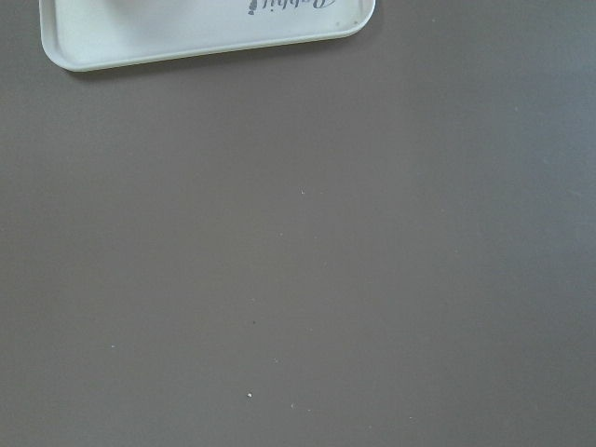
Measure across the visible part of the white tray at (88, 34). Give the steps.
Actual size ≈ 28.0 cm
Edges: (42, 35), (346, 35)
Apparent size = 346 - 42 = 304 px
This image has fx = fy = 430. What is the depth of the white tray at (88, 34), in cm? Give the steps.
Depth = focal length × actual size / apparent size = 430 × 28.0 / 304 = 39.6 cm
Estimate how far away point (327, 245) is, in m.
0.384
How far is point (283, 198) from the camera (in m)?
0.388
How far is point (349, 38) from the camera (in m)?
0.402
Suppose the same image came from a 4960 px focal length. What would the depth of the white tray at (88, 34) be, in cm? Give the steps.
Depth = focal length × actual size / apparent size = 4960 × 28.0 / 304 = 456.8 cm
